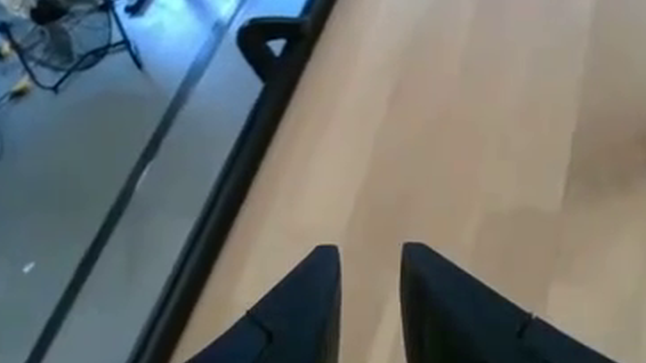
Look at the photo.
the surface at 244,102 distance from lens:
206.0 cm
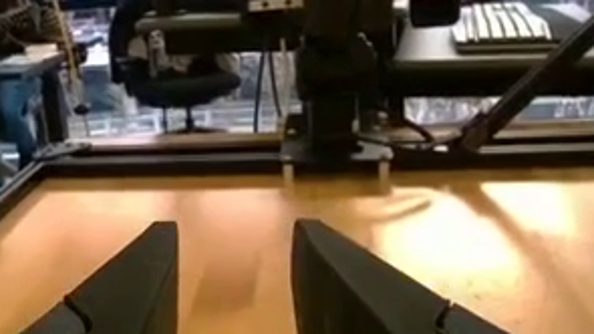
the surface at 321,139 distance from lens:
77.5 cm
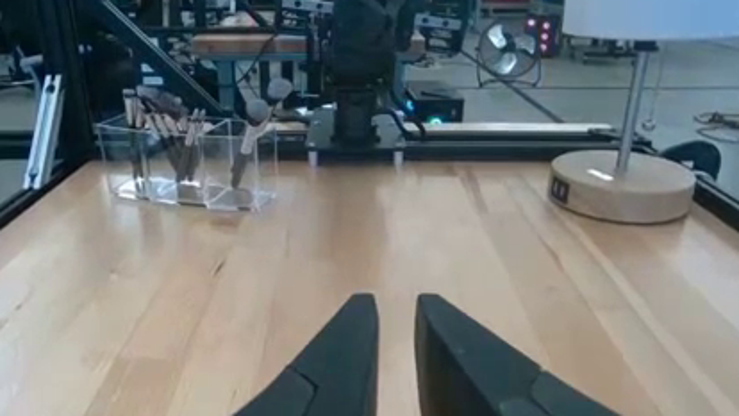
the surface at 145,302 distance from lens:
43.1 cm
